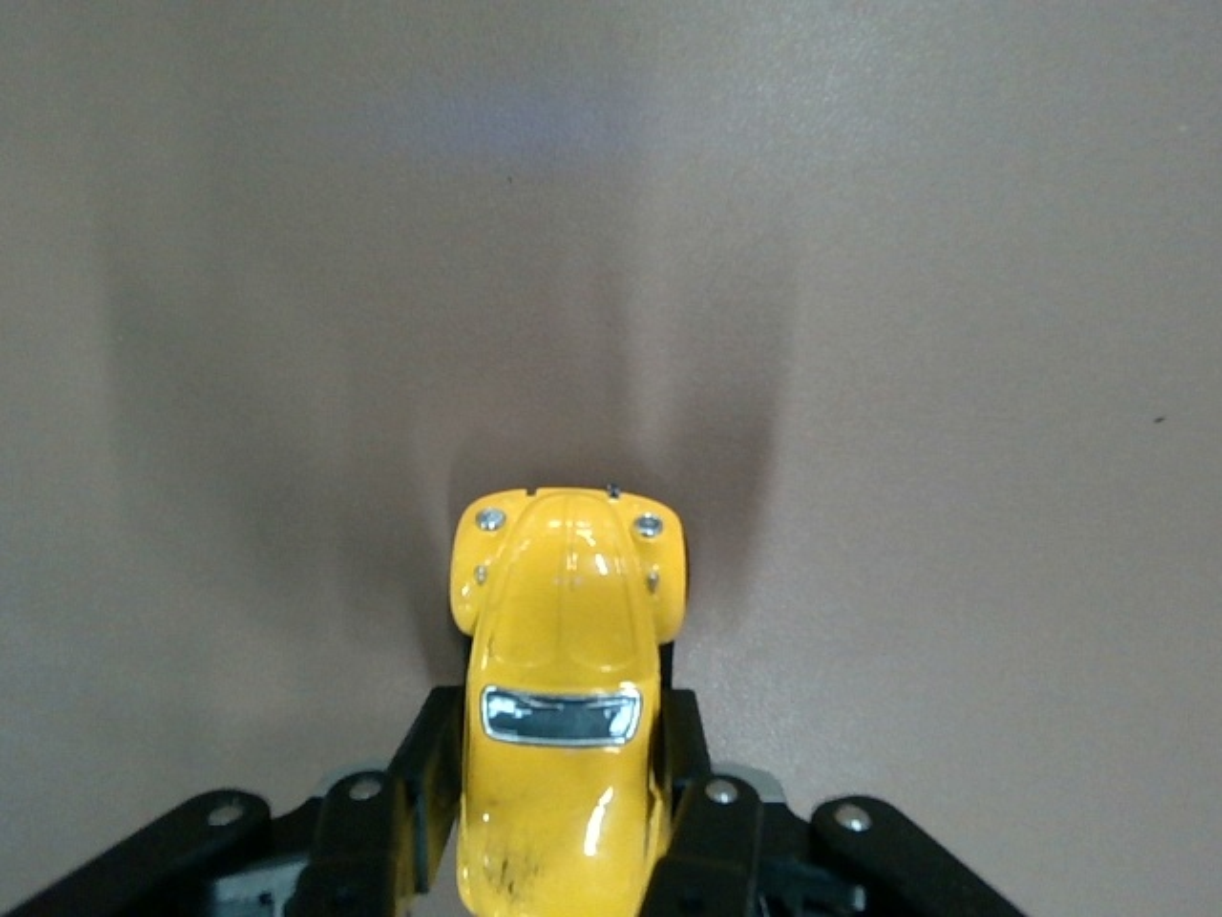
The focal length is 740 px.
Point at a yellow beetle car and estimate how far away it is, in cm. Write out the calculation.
Position in the image: (566, 574)
Opposite edges: (466, 702), (659, 702)
Apparent span = 659 − 466 = 193 px
Actual span ≈ 3.5 cm
Depth = focal length × actual span / apparent span = 740 × 3.5 / 193 = 13.4 cm
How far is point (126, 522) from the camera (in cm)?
15.4
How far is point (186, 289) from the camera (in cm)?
14.6
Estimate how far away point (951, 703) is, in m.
0.165
